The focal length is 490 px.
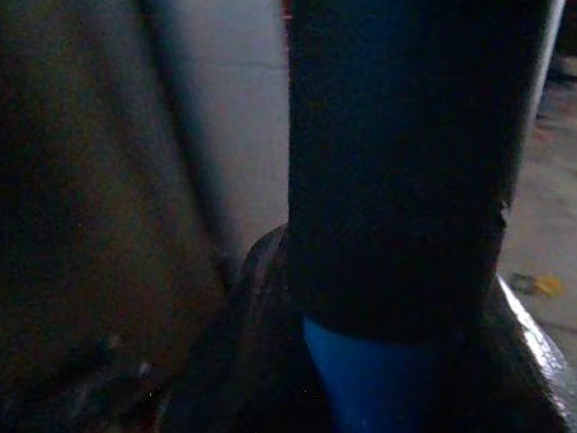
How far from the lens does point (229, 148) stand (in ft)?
3.404

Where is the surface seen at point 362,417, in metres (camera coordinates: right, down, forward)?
(0.009, 0.026, 0.062)

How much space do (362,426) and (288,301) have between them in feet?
0.061

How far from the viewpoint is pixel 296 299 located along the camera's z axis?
62mm

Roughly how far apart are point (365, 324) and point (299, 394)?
0.038ft

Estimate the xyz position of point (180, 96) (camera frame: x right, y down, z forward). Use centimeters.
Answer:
(-22.5, -25.3, 105.8)

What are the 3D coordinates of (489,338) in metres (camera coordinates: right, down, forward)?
(0.026, 0.016, 0.061)

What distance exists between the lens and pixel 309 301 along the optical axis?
0.061 meters

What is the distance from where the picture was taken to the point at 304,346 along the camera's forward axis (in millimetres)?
61

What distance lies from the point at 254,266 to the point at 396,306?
0.078 feet

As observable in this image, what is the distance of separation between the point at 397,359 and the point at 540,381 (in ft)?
0.057

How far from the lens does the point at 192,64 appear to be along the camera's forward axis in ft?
3.284

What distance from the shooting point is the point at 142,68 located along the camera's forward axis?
929 mm

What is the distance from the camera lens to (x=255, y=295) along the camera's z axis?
6.6cm

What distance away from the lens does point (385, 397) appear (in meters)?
0.061

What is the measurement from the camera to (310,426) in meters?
0.060
